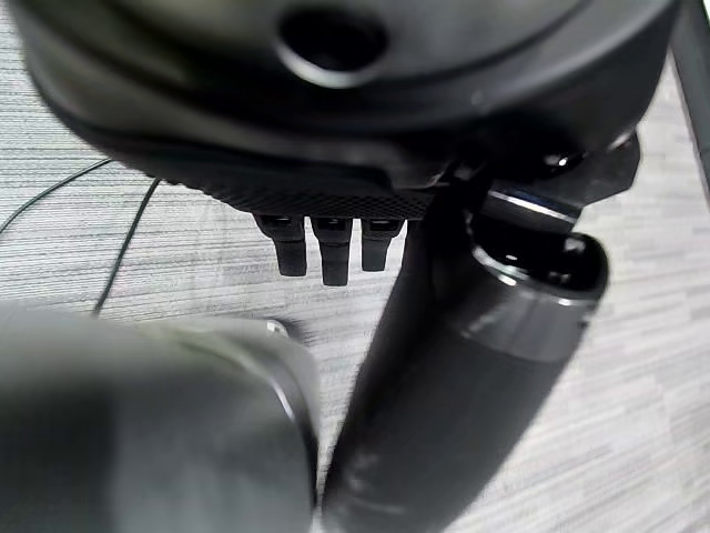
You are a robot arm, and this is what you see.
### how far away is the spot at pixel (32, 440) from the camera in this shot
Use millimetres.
148 mm

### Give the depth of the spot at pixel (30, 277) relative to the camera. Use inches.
18.6 in

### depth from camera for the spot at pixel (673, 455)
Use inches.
35.5 in

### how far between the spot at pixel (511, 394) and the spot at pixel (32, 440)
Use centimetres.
20.1 cm

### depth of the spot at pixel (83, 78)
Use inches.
1.8 in

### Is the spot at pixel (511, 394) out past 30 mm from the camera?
Yep

